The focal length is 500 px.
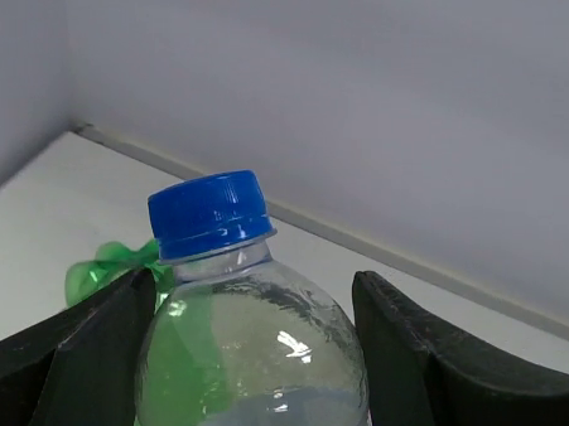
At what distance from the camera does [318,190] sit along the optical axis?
0.653 m

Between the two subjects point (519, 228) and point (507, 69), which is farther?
point (519, 228)

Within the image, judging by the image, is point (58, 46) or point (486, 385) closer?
point (486, 385)

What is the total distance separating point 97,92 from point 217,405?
641mm

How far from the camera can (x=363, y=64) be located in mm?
525

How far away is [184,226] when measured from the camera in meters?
0.123

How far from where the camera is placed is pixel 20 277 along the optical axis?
50.9 cm

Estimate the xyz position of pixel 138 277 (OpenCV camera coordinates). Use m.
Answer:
(-0.040, 0.018, 0.134)

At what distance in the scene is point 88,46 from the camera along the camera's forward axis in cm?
62.2

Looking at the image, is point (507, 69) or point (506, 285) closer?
point (507, 69)

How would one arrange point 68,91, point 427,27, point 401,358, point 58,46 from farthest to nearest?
point 68,91
point 58,46
point 427,27
point 401,358

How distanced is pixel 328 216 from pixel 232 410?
57.2 cm

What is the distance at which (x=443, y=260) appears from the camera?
0.660 metres

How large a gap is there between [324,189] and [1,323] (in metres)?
0.399

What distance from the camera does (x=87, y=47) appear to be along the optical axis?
624mm

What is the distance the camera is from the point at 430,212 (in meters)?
0.617

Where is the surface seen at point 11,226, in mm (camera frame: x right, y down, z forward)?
(-310, 15, 551)

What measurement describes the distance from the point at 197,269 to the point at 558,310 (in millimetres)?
659

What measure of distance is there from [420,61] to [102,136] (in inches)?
17.58

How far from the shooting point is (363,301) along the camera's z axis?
13.6 centimetres

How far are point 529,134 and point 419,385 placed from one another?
0.499 meters

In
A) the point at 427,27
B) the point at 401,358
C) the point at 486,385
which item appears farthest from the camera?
the point at 427,27

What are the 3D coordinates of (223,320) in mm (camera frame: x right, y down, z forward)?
(-15, 26, 118)
